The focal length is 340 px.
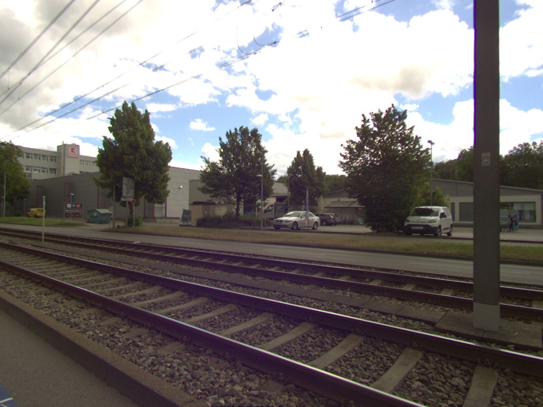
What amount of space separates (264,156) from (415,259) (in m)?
18.9

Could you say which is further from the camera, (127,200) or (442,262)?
(127,200)

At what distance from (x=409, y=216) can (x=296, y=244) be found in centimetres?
849

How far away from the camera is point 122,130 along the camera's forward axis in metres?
31.1

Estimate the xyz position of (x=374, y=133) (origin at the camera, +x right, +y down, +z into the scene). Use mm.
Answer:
(6452, -4302, 21929)

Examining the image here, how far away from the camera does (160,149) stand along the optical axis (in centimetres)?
3122

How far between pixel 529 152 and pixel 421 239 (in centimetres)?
7966

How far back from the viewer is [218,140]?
30.3 m

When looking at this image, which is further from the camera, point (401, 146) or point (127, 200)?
point (127, 200)

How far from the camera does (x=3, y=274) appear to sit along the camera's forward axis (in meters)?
7.05

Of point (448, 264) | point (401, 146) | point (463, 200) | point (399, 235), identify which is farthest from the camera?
point (463, 200)

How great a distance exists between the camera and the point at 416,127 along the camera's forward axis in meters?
21.7

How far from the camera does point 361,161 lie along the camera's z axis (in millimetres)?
23383

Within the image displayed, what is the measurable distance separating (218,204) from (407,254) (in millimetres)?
23473

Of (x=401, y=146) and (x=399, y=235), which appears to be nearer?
(x=399, y=235)

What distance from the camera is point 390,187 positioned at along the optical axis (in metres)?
21.1

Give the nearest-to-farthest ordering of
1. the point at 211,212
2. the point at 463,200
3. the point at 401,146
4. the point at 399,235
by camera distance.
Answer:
the point at 399,235, the point at 401,146, the point at 211,212, the point at 463,200

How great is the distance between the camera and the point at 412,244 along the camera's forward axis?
15.8m

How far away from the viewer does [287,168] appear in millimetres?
46477

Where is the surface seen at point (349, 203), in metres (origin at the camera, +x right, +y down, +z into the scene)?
(10.63, 0.01, 47.69)

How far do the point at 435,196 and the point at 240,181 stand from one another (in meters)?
20.6

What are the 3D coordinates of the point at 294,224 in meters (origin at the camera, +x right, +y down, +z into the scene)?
(1.66, 1.54, 25.42)

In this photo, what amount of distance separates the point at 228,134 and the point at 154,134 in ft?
26.7
